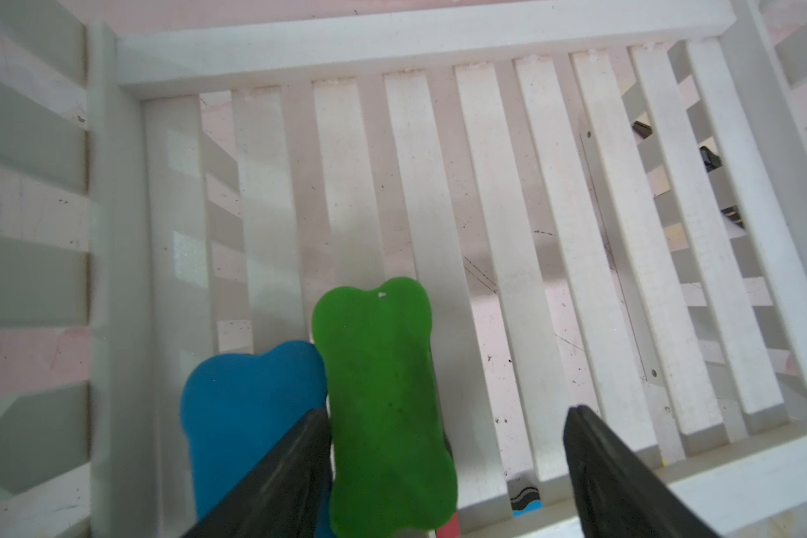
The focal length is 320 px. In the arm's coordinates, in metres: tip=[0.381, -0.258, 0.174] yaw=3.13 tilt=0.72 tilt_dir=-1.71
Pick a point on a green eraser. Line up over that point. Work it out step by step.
Green eraser: pixel (394, 488)
Spot straight below the gripper: (446, 421)
Offset right in the picture ≈ -0.015 m
Offset up in the picture ≈ -0.016 m
Picture right, in the arm's axes = (cos(yaw), sin(yaw)) = (cos(3.13), sin(3.13)) = (-1.000, 0.012)
Picture up, in the arm's axes = (-sin(yaw), cos(yaw)) = (-0.012, -1.000)
Move = offset right · picture right + offset up · picture up = -0.015 · (-1.000, 0.012) + (-0.016) · (-0.012, -1.000) = (0.015, 0.016) m
Goal = tip + move = (0.381, -0.258) + (0.015, 0.016) = (0.396, -0.242) m
Length of the move = √(0.015² + 0.016²) = 0.022 m
Lined up before the move (within 0.02 m)? 0.022 ≥ 0.02, so no
